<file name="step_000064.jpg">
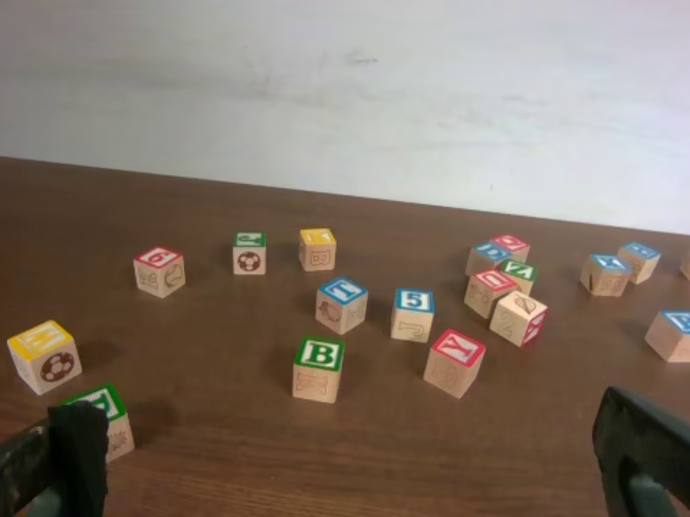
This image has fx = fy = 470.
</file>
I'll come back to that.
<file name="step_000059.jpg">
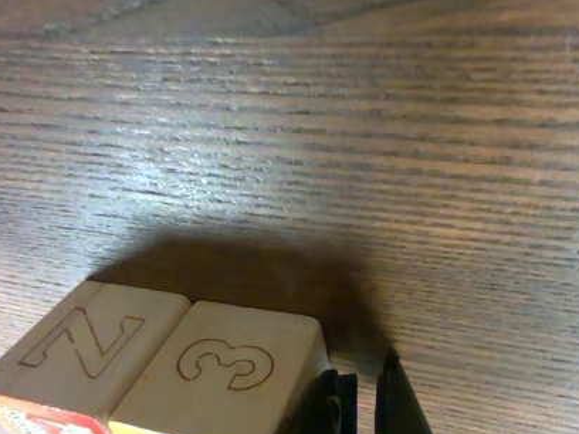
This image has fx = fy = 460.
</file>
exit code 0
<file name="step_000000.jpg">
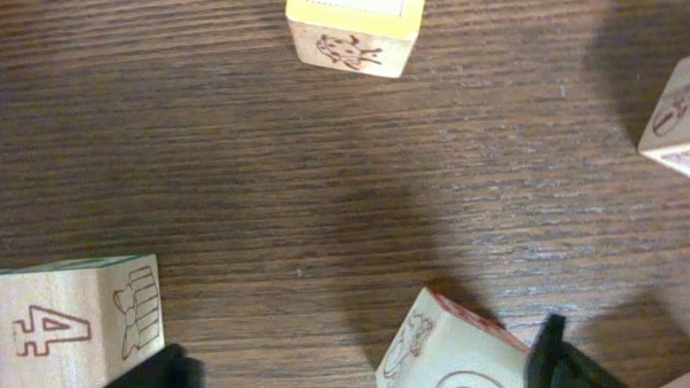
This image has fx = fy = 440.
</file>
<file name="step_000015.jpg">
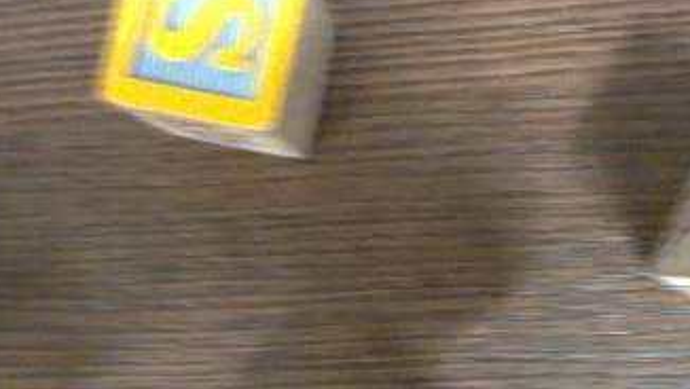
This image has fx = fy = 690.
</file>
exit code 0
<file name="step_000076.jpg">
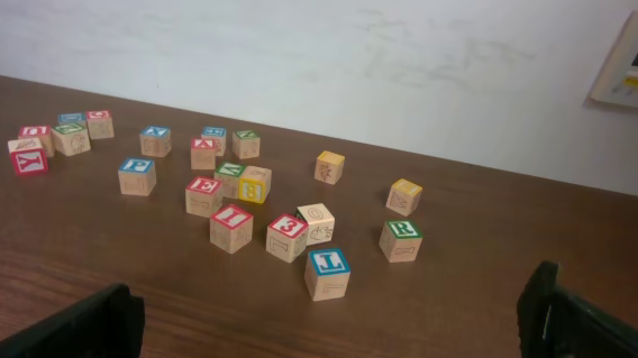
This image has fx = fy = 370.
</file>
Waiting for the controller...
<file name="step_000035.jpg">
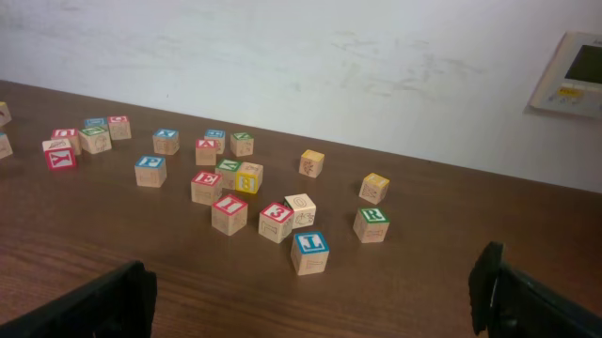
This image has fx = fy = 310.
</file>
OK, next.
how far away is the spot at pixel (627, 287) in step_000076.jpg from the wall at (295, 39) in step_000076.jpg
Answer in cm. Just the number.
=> 52.5
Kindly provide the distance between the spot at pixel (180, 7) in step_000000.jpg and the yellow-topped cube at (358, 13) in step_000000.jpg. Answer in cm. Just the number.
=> 6.3
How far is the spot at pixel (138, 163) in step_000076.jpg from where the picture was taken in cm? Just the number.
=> 40.7
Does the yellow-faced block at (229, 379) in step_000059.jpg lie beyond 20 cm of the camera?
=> No.
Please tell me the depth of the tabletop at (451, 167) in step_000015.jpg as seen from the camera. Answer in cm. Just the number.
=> 14.4
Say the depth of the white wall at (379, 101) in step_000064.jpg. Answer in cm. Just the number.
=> 56.6
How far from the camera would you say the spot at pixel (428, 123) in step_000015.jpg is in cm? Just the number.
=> 14.5
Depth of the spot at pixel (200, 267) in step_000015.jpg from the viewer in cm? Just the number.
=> 14.8
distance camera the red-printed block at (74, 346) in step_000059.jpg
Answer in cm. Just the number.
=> 9.6
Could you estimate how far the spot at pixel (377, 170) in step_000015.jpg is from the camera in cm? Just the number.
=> 14.6
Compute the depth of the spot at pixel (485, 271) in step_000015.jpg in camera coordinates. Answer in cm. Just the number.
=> 14.1
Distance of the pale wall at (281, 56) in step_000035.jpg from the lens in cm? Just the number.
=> 56.5
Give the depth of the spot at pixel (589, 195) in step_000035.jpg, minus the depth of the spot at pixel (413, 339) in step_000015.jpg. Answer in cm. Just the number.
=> 44.4
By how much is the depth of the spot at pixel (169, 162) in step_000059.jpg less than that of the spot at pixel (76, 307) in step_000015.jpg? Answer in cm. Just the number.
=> 6.7
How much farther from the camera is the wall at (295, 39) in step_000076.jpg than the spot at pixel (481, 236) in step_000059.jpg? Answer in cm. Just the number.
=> 49.3
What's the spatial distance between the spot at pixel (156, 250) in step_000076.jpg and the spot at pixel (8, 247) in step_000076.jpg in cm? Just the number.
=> 12.5
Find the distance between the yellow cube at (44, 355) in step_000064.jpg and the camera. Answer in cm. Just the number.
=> 29.3
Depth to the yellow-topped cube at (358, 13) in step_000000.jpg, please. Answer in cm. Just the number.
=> 10.3
